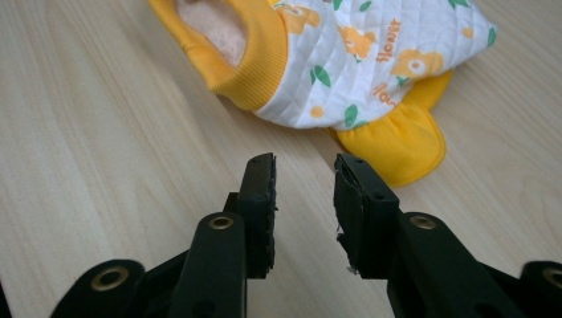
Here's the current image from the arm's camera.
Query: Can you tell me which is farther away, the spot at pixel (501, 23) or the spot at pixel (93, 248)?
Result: the spot at pixel (501, 23)
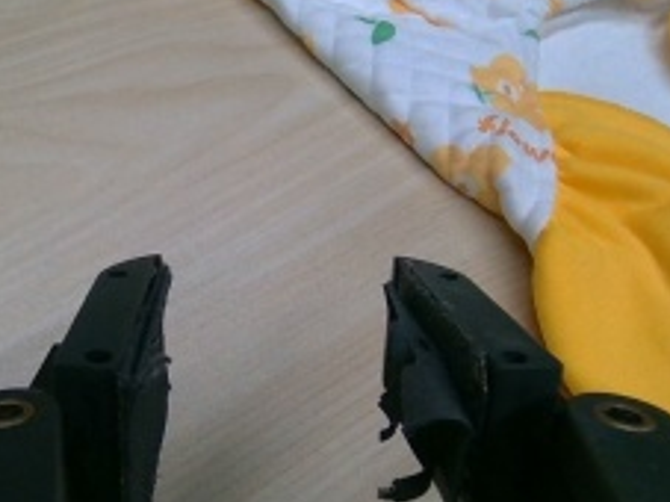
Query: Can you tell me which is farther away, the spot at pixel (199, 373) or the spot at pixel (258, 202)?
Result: the spot at pixel (258, 202)
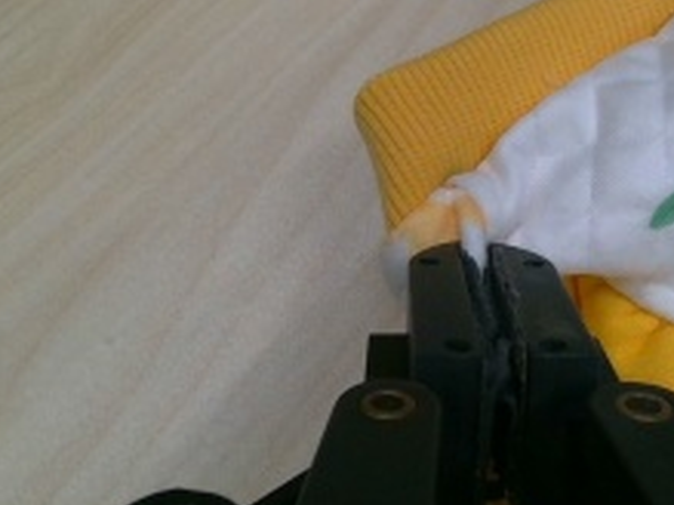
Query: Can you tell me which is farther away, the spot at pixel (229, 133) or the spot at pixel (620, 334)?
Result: the spot at pixel (229, 133)
